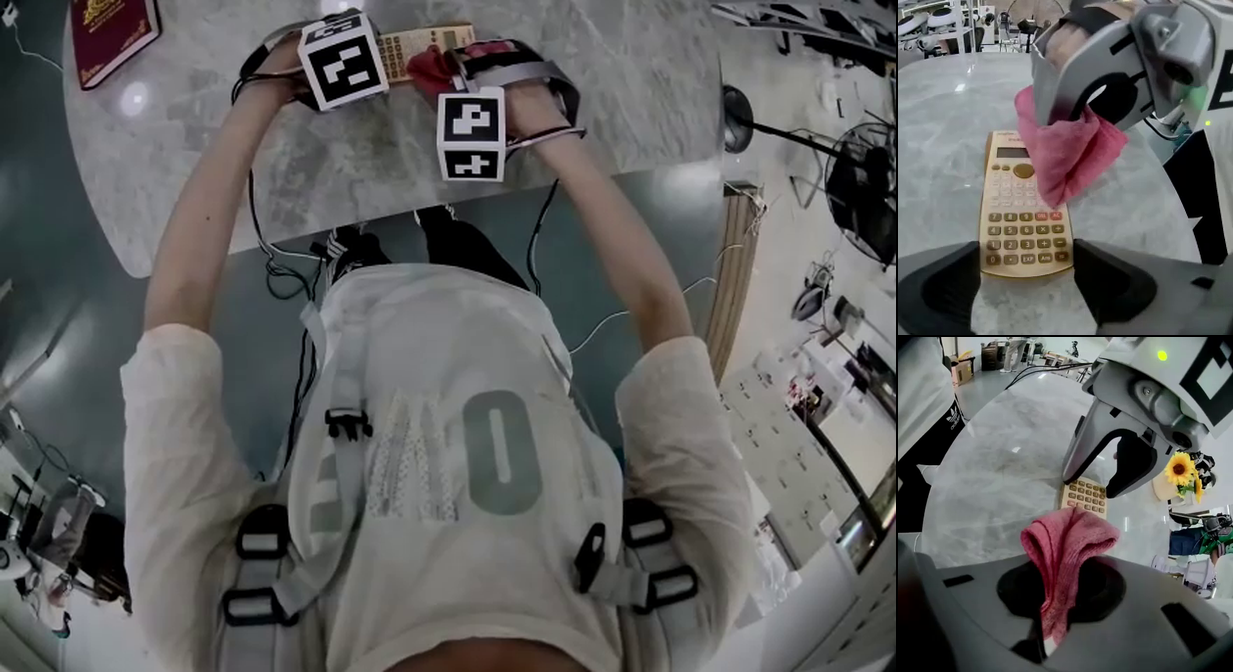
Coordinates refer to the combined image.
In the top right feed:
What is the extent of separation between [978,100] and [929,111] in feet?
0.31

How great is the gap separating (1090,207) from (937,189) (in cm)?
16.4

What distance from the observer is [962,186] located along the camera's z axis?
12.7cm

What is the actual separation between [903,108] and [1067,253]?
0.38 meters

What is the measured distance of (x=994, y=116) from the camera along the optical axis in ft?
0.69

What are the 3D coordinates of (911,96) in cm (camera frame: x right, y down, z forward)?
(-33.3, -17.1, 20.1)

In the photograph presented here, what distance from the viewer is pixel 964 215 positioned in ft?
0.37

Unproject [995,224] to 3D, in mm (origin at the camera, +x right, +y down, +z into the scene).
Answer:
(-54, 46, 103)

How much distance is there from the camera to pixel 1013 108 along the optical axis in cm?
23.6

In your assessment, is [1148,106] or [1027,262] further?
[1148,106]

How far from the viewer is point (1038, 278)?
0.333 ft

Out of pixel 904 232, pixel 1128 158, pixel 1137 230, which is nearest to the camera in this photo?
pixel 904 232

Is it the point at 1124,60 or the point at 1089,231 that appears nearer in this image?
the point at 1124,60

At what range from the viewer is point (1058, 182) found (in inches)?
4.91

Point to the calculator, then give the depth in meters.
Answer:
[1025,216], 0.114 meters

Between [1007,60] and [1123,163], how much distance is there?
1.730 feet

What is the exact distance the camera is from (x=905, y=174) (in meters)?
0.11

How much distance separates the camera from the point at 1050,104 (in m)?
0.11
